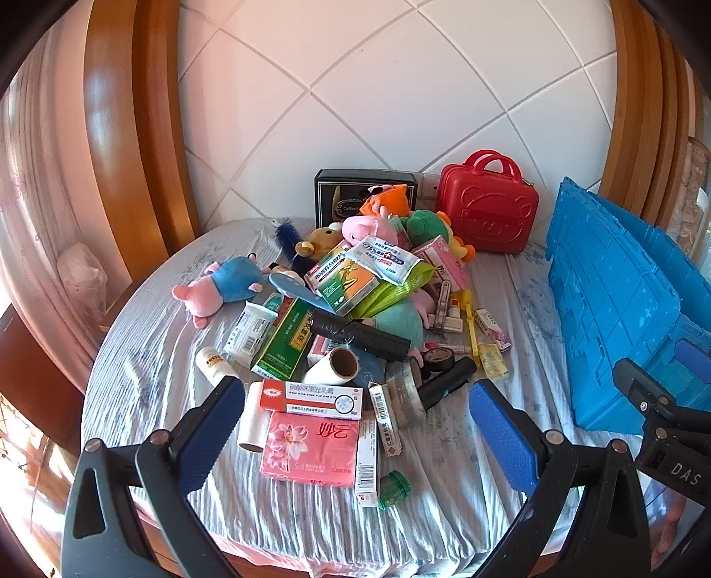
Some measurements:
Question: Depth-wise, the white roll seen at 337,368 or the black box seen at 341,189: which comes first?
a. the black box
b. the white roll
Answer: b

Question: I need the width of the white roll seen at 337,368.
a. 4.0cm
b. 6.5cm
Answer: a

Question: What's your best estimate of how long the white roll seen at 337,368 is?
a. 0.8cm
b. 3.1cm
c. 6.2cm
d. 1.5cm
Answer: c

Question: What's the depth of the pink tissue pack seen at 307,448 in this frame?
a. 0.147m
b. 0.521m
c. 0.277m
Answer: c

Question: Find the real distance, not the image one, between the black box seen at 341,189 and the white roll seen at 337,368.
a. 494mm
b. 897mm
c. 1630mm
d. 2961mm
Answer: a

